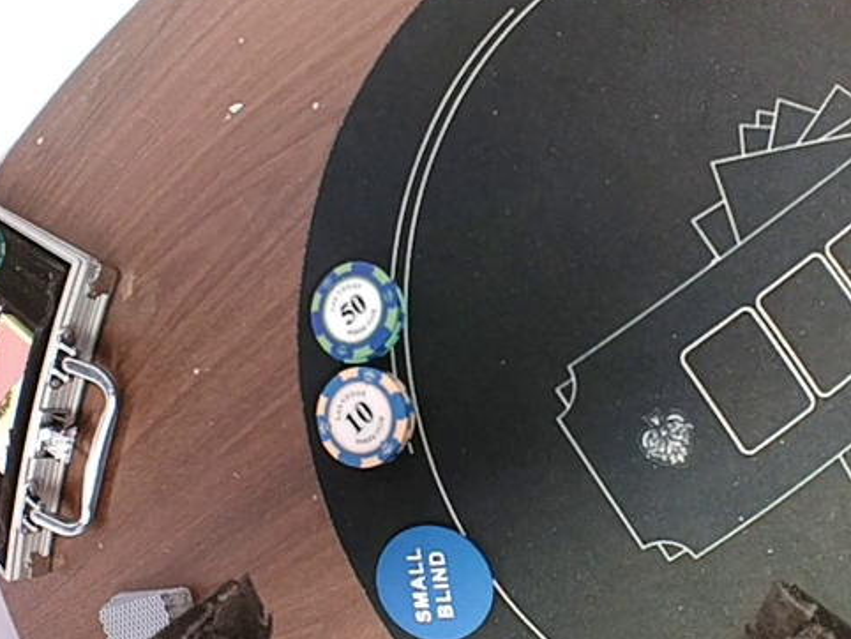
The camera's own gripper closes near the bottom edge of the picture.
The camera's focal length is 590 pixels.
**Question:** Say whether the arm needs to shift left or right to align with the green-and-blue striped poker chip at [357, 300]. Use a full sentence.
**Answer:** In this image, the green-and-blue striped poker chip at [357, 300] sits on the gripper's left.

**Question:** Looking down the gripper's axis, how far ahead of the tips is the green-and-blue striped poker chip at [357, 300] in cm? Use a full sentence.
**Answer:** Counting only the direction the gripper points, the green-and-blue striped poker chip at [357, 300] is ahead of the jaw tips by 15.3 centimeters.

